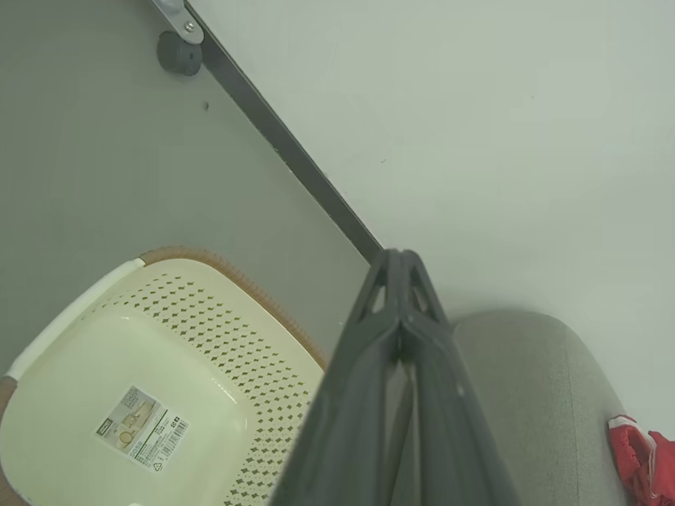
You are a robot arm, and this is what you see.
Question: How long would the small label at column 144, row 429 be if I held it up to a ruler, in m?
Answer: 0.081 meters

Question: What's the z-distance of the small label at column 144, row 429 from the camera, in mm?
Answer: 425 millimeters

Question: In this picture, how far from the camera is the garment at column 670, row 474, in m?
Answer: 0.530 meters

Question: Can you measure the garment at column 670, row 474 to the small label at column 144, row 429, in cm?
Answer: 67.3 centimeters

